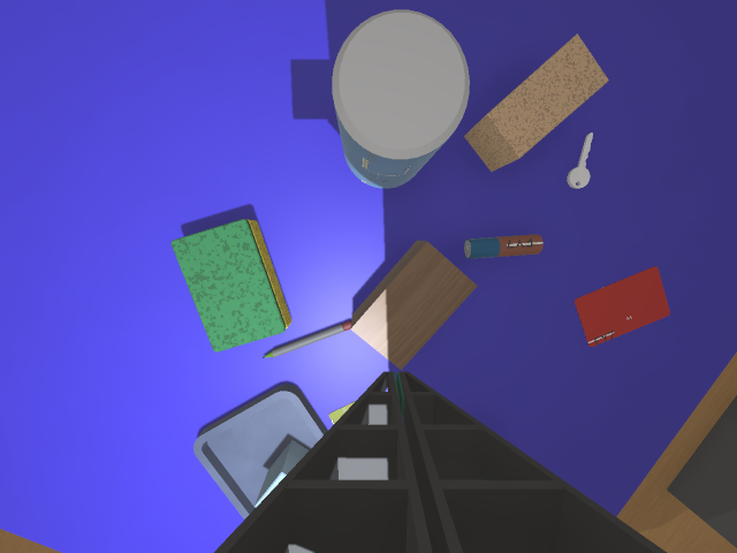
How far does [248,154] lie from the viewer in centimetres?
25.8

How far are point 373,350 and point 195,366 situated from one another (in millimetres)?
176

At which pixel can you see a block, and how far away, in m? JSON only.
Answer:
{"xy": [411, 303], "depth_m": 0.236}

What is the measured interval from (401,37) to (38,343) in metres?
0.40

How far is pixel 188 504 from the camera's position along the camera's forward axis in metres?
0.30

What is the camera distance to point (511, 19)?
0.25m

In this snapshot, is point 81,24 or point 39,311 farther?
point 39,311

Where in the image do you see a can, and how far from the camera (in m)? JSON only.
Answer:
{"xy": [397, 95], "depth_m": 0.152}

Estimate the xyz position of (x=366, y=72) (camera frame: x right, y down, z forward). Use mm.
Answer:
(-1, -106, 150)

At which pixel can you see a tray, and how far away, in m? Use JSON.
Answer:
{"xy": [256, 442], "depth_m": 0.294}

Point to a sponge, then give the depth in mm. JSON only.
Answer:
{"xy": [233, 283], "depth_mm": 245}

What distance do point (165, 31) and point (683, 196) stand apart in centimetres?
48.6

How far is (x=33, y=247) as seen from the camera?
0.26 metres

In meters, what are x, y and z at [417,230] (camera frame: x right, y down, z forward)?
(0.046, -0.043, 0.271)

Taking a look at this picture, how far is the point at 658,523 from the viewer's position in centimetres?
108.7

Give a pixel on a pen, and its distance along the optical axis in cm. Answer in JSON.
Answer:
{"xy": [309, 340], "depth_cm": 27.5}

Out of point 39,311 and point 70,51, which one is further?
point 39,311

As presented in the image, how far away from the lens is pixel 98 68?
245 millimetres

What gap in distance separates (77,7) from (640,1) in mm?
473

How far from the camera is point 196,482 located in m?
0.30

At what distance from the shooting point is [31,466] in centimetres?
29.4

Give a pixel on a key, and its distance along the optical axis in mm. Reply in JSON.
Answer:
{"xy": [580, 171], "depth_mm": 264}
